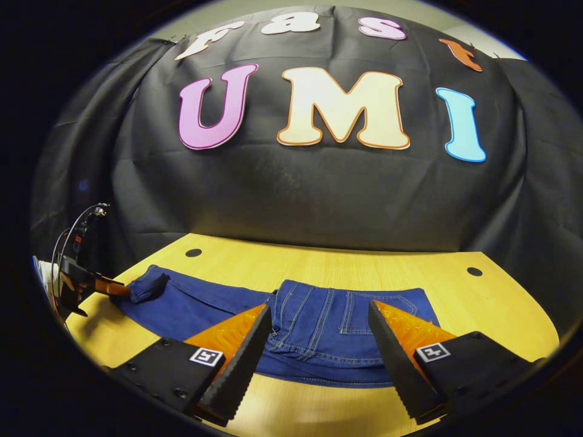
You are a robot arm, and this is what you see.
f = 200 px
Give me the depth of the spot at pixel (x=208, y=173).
603 millimetres.

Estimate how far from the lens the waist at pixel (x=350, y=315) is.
284 millimetres.

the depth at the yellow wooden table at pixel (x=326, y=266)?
514 millimetres.

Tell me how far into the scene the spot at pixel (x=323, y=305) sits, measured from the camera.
301 millimetres.

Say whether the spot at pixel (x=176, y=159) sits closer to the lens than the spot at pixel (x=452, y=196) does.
No.

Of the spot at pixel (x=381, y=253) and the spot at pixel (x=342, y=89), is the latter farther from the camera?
No.

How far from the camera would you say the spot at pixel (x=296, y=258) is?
566 millimetres.

